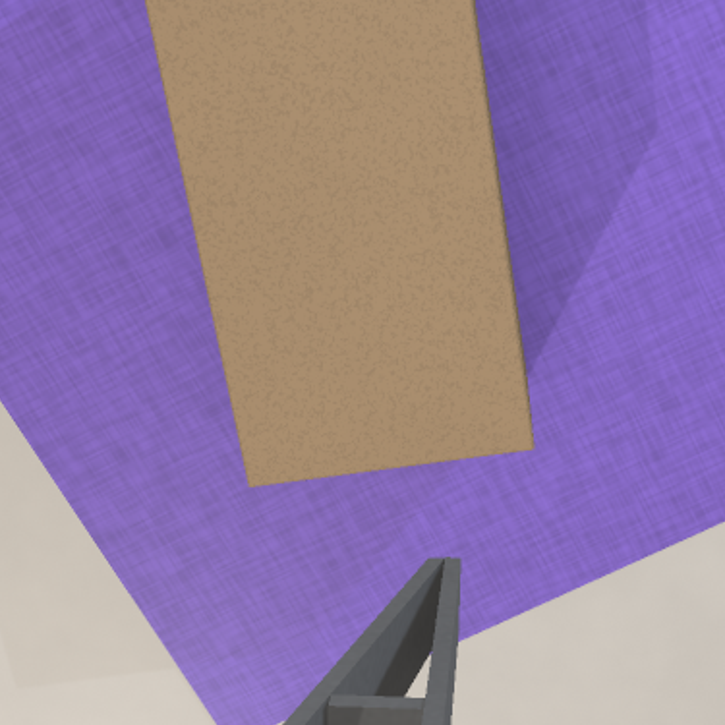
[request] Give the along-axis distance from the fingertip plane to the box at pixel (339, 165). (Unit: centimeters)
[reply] 27.3
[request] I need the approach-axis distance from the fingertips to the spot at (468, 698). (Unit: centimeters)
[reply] 36.2
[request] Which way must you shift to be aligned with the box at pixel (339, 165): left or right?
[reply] left
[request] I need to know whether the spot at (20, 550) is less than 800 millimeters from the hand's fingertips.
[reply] Yep.
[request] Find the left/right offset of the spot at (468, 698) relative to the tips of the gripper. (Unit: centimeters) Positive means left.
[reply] +3.4
